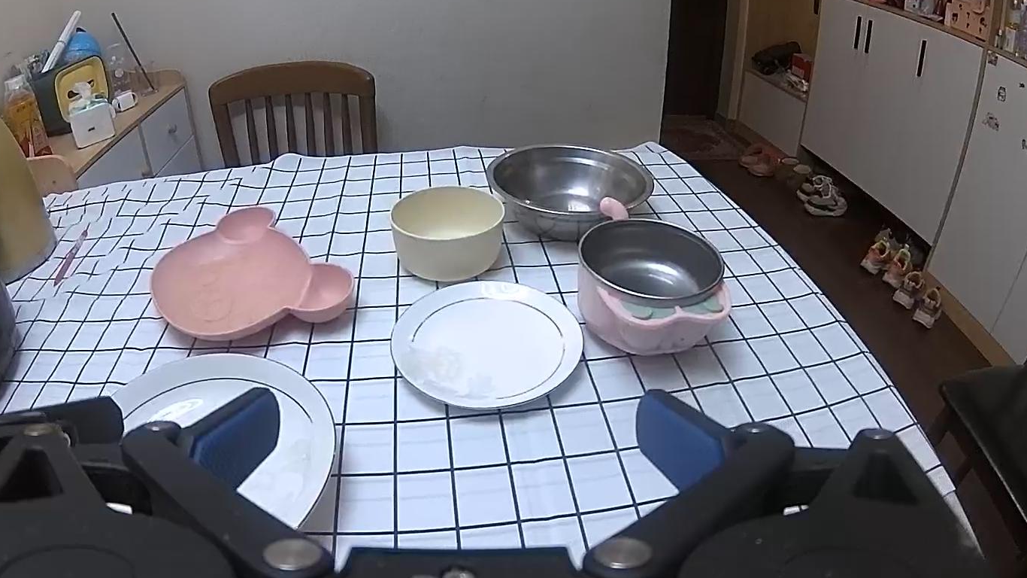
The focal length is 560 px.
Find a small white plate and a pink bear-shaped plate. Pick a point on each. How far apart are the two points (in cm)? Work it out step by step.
Small white plate: at (474, 345), depth ≈ 45.6 cm
Pink bear-shaped plate: at (228, 284), depth ≈ 54.7 cm
Difference in the image plane ≈ 25.7 cm
Depth difference = 54.7 - 45.6 = 9.1 cm
Distance = √(difference in the image plane² + depth difference²) = √(25.7² + 9.1²) = 27.3 cm
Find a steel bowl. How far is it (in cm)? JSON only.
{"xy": [553, 189], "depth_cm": 67.5}
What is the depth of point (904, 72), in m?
1.588
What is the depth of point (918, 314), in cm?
148.6
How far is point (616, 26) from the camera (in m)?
1.333
